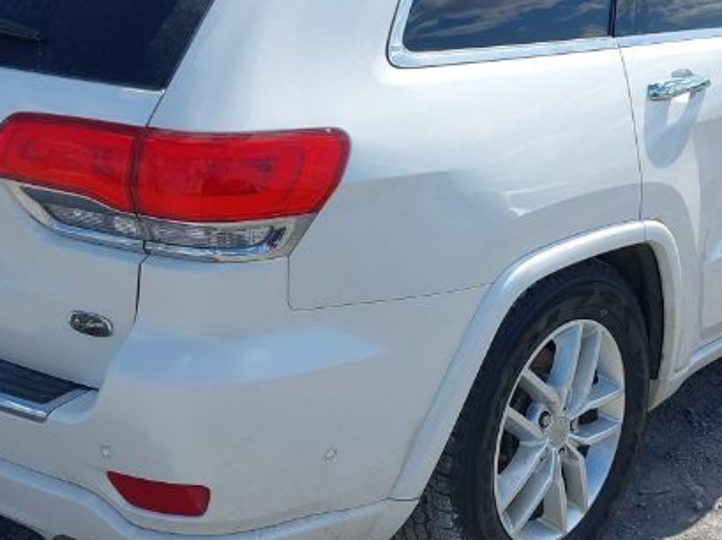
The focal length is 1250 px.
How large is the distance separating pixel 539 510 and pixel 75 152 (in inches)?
60.9

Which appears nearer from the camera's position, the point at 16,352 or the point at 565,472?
the point at 16,352

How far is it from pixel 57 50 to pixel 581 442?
161 centimetres

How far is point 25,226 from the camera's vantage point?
7.99 feet

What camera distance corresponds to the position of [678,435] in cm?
412

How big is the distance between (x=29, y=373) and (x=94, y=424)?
0.25 meters

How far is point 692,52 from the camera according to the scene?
3.26 meters

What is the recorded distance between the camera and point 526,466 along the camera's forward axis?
3.02 m

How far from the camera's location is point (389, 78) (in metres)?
2.47

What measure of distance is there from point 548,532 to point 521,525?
0.14 metres

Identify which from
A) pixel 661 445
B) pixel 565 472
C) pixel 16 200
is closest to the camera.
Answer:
pixel 16 200

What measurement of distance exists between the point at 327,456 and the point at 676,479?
5.72 feet

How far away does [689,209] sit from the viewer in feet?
10.5

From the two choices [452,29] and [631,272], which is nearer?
[452,29]

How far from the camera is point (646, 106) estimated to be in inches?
119

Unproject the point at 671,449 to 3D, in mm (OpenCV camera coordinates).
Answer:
(1012, 584, 4021)

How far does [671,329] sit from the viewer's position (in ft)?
10.9

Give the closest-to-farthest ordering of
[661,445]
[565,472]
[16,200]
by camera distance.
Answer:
[16,200], [565,472], [661,445]

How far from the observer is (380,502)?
2611 millimetres

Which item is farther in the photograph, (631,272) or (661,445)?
(661,445)

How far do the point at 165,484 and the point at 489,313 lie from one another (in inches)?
29.4

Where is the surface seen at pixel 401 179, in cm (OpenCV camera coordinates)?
(8, -18, 242)

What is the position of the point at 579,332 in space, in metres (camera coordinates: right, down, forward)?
(0.54, 0.15, 3.03)
